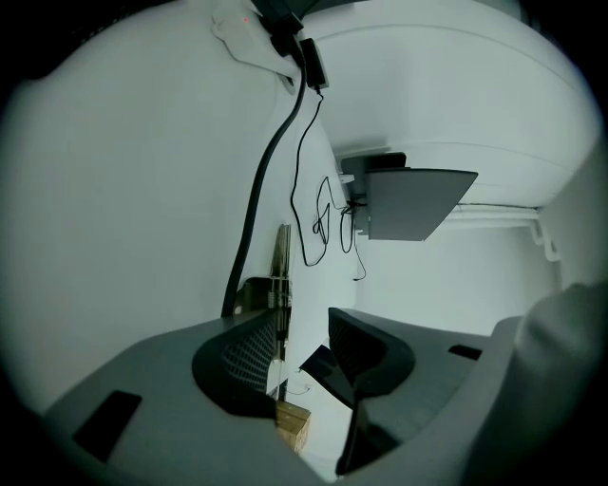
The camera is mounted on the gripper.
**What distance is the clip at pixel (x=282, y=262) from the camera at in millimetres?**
163 mm

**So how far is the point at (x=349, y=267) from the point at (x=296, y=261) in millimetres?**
591 mm

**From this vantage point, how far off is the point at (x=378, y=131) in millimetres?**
422 mm

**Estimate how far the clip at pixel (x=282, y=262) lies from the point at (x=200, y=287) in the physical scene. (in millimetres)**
91 mm

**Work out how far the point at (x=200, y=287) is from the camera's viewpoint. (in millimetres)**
84 mm

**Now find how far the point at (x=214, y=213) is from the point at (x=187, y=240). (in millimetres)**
28 mm

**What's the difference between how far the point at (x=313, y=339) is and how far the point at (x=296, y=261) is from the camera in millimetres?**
64 mm

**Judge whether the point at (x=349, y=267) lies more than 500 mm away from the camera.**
Yes

